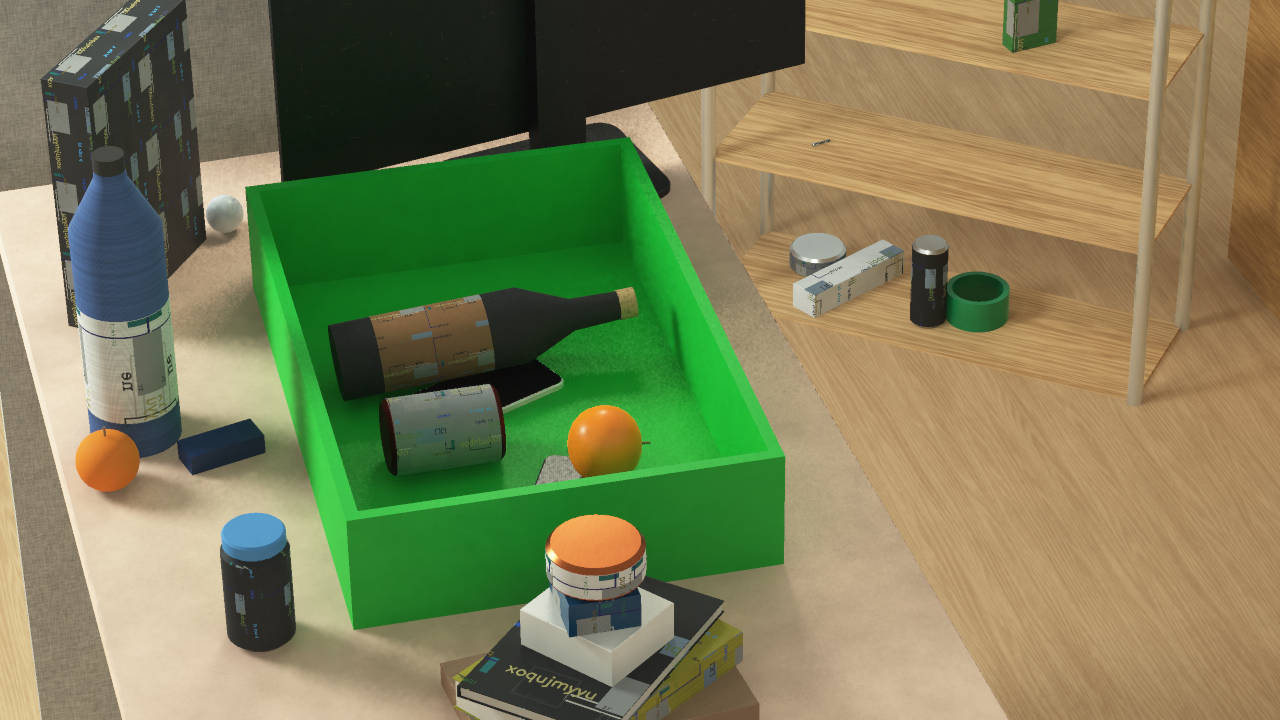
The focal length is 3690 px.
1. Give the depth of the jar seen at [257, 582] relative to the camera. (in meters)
3.23 m
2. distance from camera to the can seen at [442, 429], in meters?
3.46 m
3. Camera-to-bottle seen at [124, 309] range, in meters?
3.44 m
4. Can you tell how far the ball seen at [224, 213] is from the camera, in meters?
3.86 m
